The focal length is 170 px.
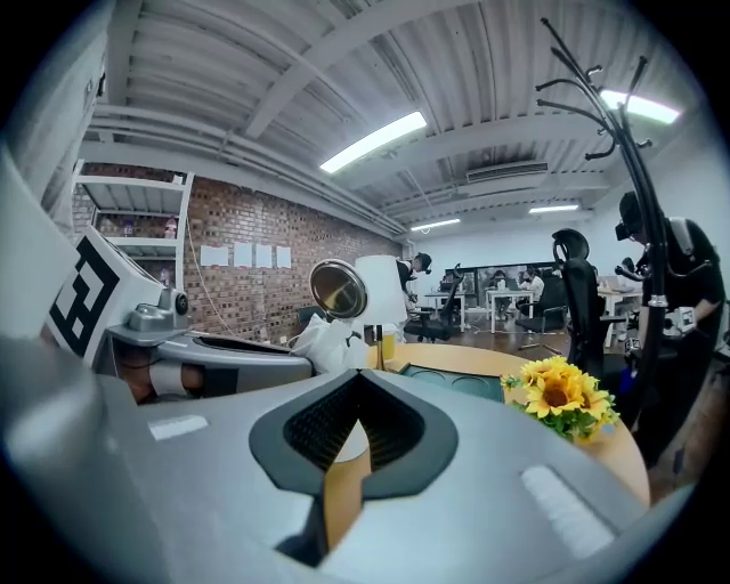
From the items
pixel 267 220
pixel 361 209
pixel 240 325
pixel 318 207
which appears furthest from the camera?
pixel 361 209

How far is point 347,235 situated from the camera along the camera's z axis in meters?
3.45

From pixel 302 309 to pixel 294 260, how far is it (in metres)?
0.73

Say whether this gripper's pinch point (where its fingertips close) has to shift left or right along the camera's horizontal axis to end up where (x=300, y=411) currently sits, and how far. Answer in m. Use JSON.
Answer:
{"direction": "left", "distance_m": 0.018}

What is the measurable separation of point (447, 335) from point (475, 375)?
165.2 centimetres

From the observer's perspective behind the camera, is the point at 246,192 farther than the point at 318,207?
No

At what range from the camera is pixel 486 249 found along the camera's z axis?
12.277ft

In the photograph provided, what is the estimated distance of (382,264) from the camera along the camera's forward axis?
0.43m

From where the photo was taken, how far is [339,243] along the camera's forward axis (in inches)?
127.97

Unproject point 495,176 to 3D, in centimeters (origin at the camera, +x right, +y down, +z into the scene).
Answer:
(208.0, -175.2, 207.4)

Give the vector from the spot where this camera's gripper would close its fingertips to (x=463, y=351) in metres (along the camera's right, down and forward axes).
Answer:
(0.406, 0.210, 0.510)

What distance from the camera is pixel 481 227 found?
3.67 m

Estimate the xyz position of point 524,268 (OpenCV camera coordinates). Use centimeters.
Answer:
(378.3, -42.6, 323.0)

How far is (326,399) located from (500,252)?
4.89m

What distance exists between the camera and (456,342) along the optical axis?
2572mm

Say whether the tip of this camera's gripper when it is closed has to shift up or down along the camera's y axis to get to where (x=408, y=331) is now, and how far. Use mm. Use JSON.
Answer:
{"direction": "down", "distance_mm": 481}

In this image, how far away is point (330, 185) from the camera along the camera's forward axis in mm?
2457

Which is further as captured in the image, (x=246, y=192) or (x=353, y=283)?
(x=246, y=192)

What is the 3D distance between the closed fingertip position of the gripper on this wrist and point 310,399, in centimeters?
4.5

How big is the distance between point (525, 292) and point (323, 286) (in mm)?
3435

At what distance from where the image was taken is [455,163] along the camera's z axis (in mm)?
2301

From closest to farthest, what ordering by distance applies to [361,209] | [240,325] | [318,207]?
[240,325] < [318,207] < [361,209]

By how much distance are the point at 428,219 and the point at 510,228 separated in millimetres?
2103

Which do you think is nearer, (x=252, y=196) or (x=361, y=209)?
(x=252, y=196)

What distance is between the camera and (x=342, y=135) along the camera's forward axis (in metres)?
1.81

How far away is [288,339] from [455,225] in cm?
450.3

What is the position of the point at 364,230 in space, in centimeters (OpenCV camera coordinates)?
(0.1, -131.4, 396.8)
